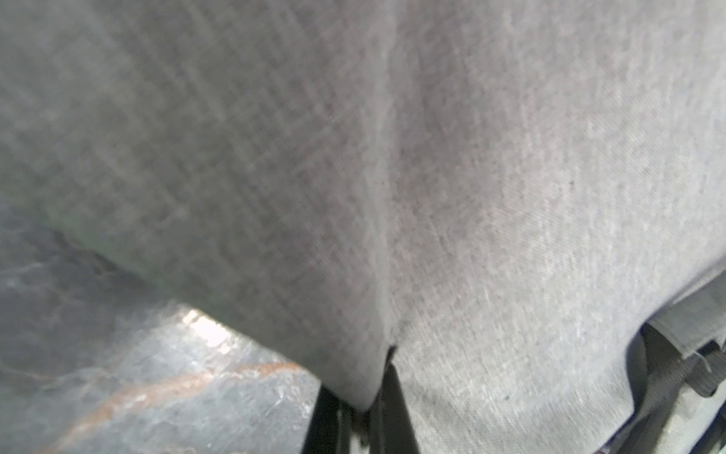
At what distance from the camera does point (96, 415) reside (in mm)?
90

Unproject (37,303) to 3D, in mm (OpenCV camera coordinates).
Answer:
(-67, 14, 73)

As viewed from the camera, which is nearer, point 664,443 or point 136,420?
point 136,420

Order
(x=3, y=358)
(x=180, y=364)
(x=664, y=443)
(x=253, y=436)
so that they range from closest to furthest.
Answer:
(x=3, y=358), (x=180, y=364), (x=253, y=436), (x=664, y=443)

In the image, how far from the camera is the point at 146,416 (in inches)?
3.84

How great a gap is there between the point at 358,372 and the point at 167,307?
50mm

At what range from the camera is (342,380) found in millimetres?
93

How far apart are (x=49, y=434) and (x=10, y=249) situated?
0.046 meters

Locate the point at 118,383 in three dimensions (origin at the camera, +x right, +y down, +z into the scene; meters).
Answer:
(-0.060, 0.035, 0.089)

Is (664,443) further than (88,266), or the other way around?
(664,443)

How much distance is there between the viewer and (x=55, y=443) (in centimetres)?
8.8

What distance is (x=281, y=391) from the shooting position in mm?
119

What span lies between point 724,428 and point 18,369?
67.4cm

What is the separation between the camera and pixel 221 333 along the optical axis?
98 mm

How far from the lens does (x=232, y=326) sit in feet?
0.321

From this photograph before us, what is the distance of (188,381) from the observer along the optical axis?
0.326 feet

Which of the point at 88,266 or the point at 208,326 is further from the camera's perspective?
the point at 208,326

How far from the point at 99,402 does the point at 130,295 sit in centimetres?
2.9

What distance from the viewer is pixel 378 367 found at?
10.2cm

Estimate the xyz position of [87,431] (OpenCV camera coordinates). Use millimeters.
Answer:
(-68, 46, 91)

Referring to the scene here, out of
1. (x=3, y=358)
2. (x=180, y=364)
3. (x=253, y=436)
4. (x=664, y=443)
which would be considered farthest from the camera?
(x=664, y=443)

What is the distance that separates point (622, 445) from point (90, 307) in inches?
16.10

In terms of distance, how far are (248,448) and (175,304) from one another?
61mm
